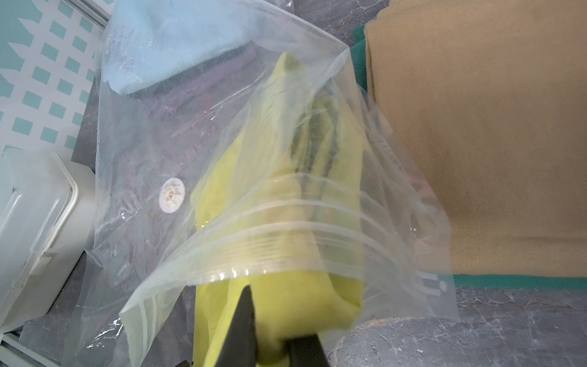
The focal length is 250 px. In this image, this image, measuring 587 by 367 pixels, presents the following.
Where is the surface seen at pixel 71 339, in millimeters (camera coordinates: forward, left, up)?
(422, 383, -249)

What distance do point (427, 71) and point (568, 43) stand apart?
97mm

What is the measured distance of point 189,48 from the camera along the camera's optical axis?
1.166ft

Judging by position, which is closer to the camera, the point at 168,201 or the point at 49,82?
the point at 168,201

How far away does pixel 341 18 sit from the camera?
0.368m

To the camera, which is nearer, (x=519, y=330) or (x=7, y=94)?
(x=519, y=330)

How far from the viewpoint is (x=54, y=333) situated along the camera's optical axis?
1.442ft

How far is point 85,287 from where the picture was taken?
0.436m

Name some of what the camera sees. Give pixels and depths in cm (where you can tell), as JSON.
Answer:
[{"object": "vacuum bag", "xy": [136, 162], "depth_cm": 45.8}, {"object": "yellow trousers", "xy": [307, 185]}]

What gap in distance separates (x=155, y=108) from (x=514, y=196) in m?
0.534

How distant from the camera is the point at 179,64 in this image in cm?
36.0

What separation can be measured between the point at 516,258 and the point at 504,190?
48 mm

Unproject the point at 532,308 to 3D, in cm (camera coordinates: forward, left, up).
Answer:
(24.4, -20.4, -9.9)

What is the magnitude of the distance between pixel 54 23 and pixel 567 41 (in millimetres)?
901

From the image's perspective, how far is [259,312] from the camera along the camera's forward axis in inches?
2.90

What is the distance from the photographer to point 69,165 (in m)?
0.438

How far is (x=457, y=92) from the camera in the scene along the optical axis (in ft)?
0.761

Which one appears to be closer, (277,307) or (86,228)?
(277,307)
